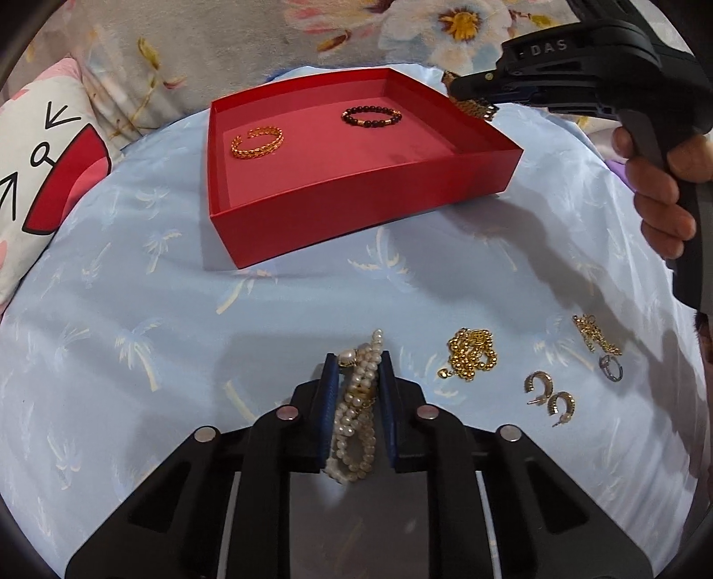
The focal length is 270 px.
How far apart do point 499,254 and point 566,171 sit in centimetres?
23.1

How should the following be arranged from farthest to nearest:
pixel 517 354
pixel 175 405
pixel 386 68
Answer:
1. pixel 386 68
2. pixel 517 354
3. pixel 175 405

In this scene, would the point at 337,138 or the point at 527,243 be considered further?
the point at 337,138

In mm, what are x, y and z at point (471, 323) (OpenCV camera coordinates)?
(66, 20, 146)

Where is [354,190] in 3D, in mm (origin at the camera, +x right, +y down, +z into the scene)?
(-1, -57, 153)

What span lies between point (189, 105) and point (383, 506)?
537mm

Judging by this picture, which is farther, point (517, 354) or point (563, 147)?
point (563, 147)

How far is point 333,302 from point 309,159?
0.16 meters

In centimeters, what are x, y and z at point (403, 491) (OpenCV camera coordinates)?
(2.0, 8.8, 9.4)

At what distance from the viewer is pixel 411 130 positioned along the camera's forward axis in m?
0.27

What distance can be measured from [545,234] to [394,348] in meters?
0.18

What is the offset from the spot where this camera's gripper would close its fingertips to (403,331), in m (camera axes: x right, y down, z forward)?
(0.025, -0.012, 0.012)

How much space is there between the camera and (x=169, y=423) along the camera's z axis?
0.10 metres

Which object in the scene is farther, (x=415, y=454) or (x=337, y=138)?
(x=337, y=138)

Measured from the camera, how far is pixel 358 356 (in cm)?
12.2

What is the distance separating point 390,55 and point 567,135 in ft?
1.07

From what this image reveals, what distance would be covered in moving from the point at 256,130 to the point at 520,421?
1.150ft

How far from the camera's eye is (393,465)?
6.6cm

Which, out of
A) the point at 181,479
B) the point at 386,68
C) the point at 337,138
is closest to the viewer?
the point at 181,479

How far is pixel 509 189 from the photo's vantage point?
23.2 centimetres

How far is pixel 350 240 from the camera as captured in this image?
183 millimetres

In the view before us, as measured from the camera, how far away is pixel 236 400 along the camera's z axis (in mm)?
117

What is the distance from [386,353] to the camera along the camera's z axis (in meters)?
0.12

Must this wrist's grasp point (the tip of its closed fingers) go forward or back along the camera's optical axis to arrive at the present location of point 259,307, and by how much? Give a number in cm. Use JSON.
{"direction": "forward", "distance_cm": 1.9}

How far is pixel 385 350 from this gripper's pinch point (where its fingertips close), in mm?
16

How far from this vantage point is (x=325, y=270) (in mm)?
167

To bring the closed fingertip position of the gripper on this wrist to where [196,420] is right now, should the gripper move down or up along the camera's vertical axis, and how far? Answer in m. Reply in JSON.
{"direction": "down", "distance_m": 0.030}
